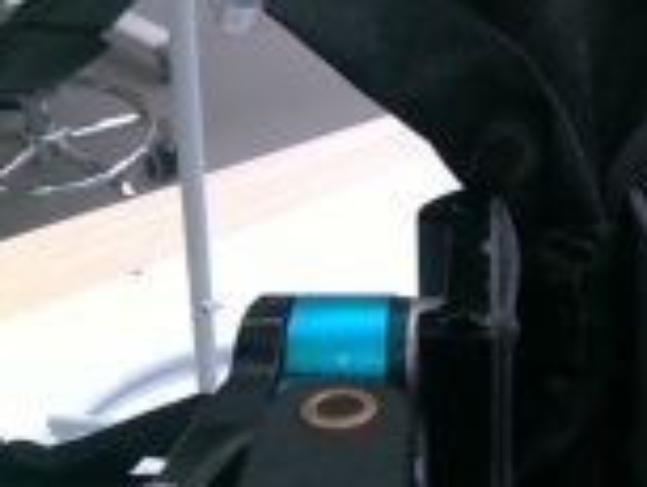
Input: distance camera pixel (602, 192)
In centimetres, please. Leave out the unit.
Output: 8.6
Input: Say the depth of pixel (319, 201). In centimetres, please. Leave out the unit.
Output: 45.3
Input: Could you work out the distance between pixel (602, 192) and pixel (272, 370), in centimetres? Leave out the unit.
Output: 3.5
Input: I need the actual distance from pixel (133, 65) to pixel (589, 31), not the on-screen one. In centimetres, please. Leave out the unit.
Output: 181.5
Input: How far do you reckon pixel (581, 459) is from pixel (319, 201), in centimetres? Leave out the unit.
Output: 37.4
Input: Tell me if pixel (327, 146) is farther away than pixel (133, 65). Reply YES or NO.
Output: NO
